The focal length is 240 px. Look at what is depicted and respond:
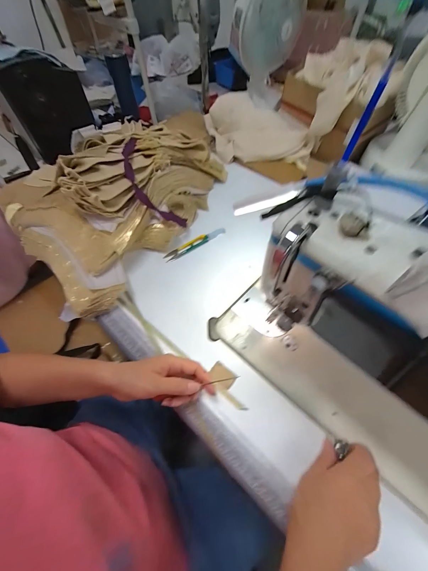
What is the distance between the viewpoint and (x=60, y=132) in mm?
655

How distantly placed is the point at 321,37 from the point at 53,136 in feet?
3.167

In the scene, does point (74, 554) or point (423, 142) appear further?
point (423, 142)

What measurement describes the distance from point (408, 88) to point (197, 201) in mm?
511

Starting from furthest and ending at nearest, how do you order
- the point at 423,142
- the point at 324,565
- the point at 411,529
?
the point at 423,142 > the point at 411,529 > the point at 324,565

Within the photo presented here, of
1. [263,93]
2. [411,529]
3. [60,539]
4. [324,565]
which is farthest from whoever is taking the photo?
[263,93]

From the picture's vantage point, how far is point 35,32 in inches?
45.85

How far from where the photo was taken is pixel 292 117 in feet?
2.199

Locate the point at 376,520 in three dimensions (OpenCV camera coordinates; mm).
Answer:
(166, 240, 243)

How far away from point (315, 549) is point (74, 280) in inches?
18.61

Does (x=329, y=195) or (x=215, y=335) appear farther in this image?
(x=215, y=335)

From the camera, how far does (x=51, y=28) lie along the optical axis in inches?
46.04

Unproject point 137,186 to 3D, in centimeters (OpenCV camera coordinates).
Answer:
(-14.5, -18.6, 44.9)

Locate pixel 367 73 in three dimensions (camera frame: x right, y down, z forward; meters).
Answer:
(0.347, -0.480, 0.538)

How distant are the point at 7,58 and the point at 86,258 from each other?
537 millimetres

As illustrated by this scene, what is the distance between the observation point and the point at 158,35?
3.589 feet

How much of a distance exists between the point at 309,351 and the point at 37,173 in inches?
30.83

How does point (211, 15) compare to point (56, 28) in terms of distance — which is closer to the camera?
point (211, 15)

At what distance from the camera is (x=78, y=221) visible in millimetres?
454

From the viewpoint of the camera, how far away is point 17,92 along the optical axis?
552 millimetres

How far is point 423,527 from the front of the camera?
28.0cm

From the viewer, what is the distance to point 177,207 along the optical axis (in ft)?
1.699

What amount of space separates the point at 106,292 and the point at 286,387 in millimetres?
324
